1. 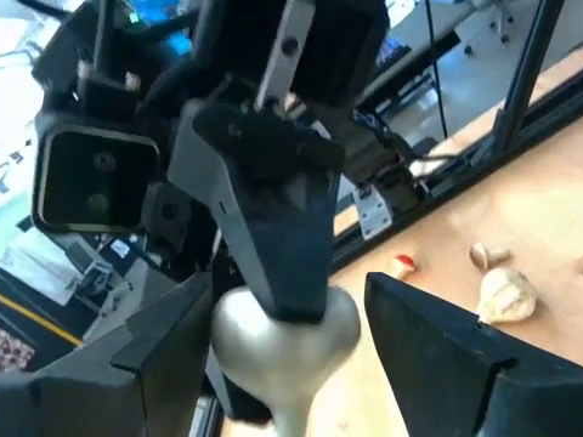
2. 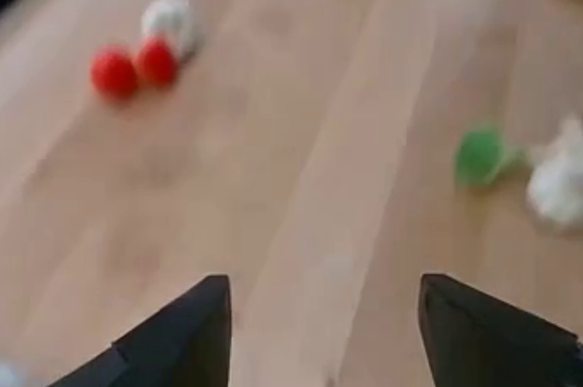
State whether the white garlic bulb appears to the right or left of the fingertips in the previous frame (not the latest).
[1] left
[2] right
[2] right
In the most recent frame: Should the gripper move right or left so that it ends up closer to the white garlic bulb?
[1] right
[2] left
[2] left
